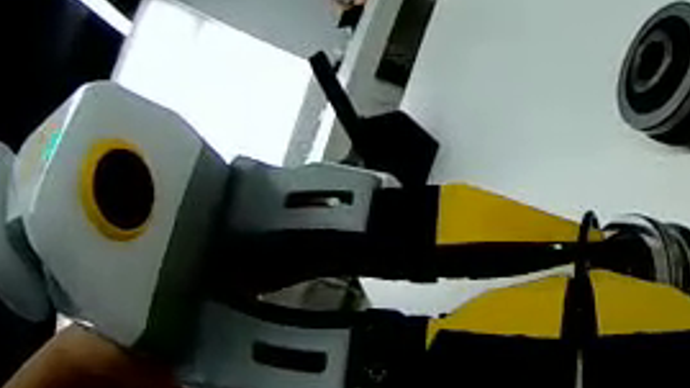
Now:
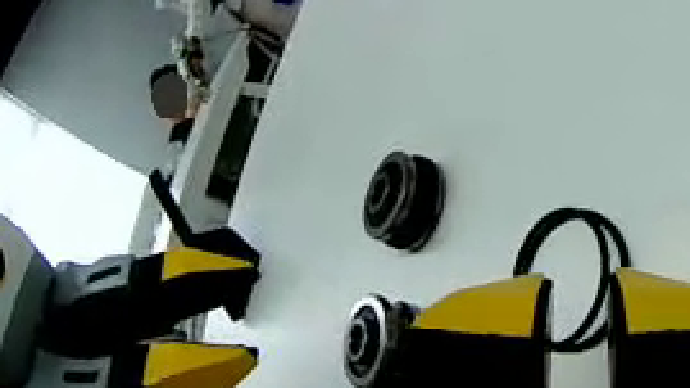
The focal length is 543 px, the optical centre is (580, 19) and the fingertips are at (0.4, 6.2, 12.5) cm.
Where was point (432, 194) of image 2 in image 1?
out of view
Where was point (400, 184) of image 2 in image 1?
out of view
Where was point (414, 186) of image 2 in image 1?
out of view
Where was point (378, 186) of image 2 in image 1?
[649, 53]
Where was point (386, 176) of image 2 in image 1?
[664, 38]
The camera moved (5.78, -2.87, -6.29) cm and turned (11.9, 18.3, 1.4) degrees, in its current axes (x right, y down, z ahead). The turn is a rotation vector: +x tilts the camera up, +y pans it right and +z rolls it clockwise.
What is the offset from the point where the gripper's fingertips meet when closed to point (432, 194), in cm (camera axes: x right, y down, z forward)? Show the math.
Same point in image 1: out of view, so can't triangulate
Depth ≈ 21.1 cm
Right of the camera ≈ -6.1 cm
Down from the camera ≈ 7.2 cm
From the fingertips = (right, down, depth) - fingertips = (-6.1, 7.2, 21.1) - (0.4, 6.2, 12.5) = (-6.5, 1.0, 8.6) cm
Is that point where the fingertips would close? no
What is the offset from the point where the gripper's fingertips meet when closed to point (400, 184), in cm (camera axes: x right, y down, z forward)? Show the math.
Same point in image 1: out of view, so can't triangulate
Depth ≈ 21.1 cm
Right of the camera ≈ -7.5 cm
Down from the camera ≈ 6.9 cm
From the fingertips = (right, down, depth) - fingertips = (-7.5, 6.9, 21.1) - (0.4, 6.2, 12.5) = (-7.9, 0.7, 8.6) cm
Is that point where the fingertips would close? no
